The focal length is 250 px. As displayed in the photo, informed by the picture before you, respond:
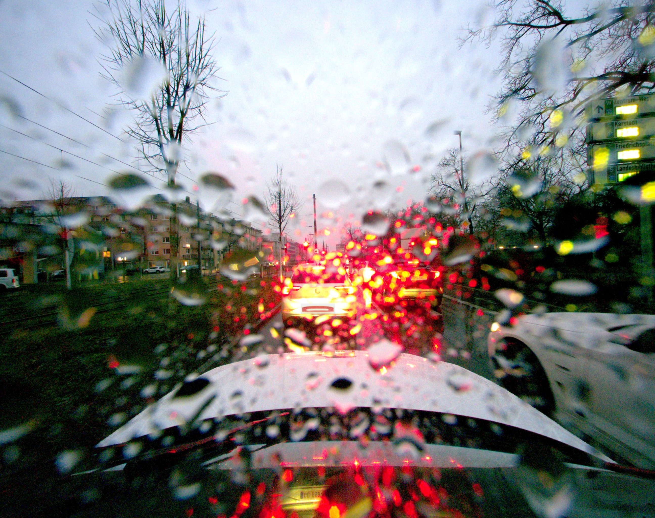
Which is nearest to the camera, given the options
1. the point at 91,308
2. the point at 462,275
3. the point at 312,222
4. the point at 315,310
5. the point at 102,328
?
the point at 315,310

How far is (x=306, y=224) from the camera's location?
31608mm

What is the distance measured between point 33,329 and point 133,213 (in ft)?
220

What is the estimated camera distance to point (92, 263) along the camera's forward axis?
1354 inches

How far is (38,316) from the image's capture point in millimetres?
7341

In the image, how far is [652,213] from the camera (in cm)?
1908

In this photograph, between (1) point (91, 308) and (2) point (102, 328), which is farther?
(1) point (91, 308)

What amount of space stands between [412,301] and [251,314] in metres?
4.61

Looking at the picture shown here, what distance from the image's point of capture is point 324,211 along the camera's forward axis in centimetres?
3161

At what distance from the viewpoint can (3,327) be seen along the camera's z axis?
6015 mm

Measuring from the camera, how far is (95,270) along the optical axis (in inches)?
1368

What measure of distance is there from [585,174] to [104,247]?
50.3m

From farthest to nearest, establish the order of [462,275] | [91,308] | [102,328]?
[462,275] → [91,308] → [102,328]

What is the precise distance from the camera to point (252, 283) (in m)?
15.7

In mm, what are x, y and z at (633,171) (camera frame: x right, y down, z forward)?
(7682, -2167, 6242)

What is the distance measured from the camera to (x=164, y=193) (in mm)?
4855

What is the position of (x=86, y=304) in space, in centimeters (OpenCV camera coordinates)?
(-940, 178, 938)

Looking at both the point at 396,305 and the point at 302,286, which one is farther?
the point at 396,305

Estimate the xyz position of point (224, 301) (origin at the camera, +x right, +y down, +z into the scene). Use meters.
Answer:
(-3.87, 1.55, 8.80)

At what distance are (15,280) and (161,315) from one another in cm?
2659

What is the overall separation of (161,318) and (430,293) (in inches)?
294

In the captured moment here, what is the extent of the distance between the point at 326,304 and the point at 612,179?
26.2ft

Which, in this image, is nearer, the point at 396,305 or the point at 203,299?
the point at 396,305
